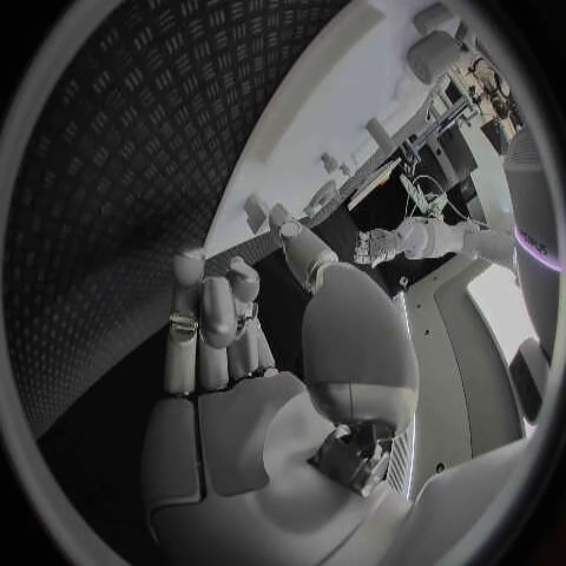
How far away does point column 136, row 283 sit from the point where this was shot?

About 0.102 m.

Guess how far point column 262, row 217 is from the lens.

About 0.130 m.

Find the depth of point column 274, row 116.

About 0.073 m.

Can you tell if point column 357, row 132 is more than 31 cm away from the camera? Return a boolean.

False

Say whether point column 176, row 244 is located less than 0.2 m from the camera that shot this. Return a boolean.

True

